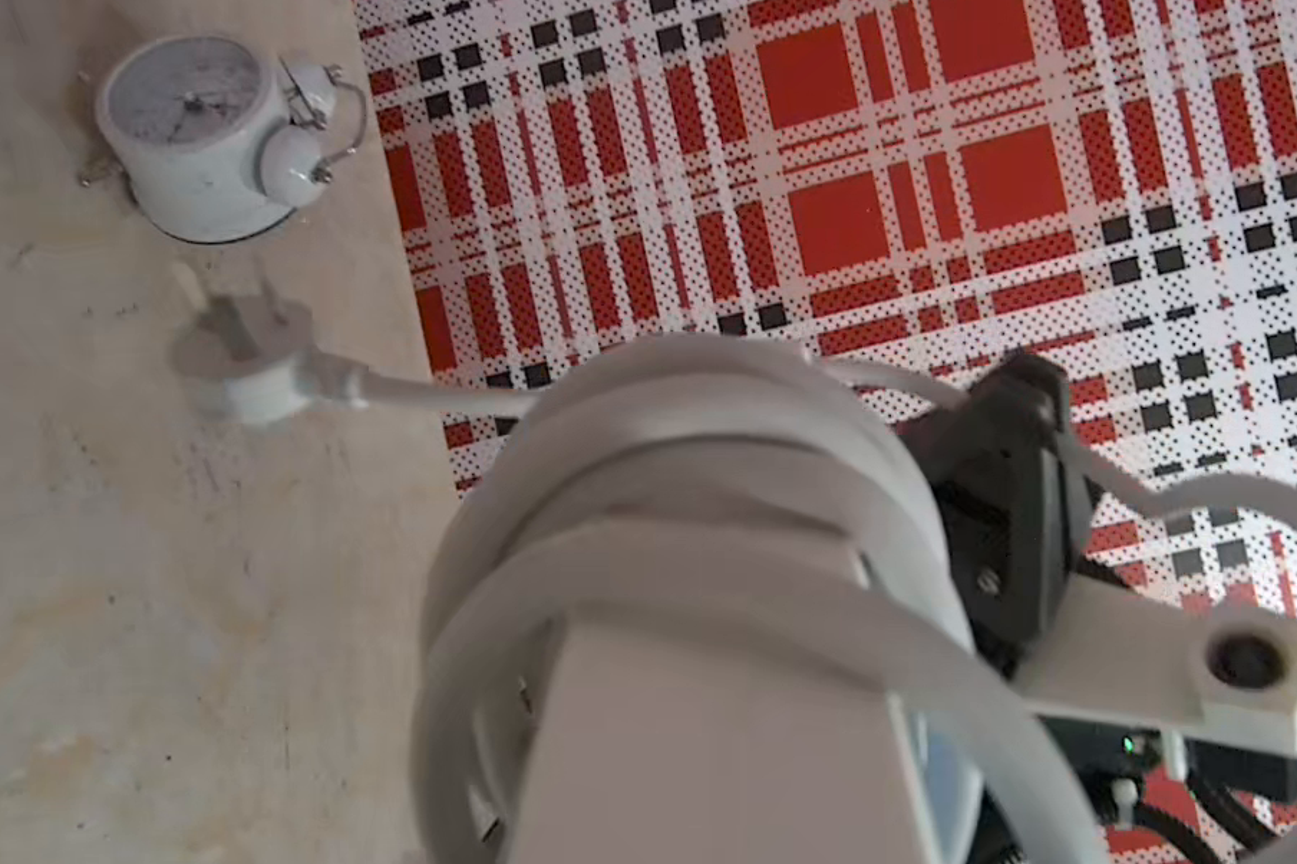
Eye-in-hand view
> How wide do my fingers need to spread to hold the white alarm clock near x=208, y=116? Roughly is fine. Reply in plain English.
The white alarm clock near x=208, y=116: about 4 inches.
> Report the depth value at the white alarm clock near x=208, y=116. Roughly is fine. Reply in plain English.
The depth is 17 inches.
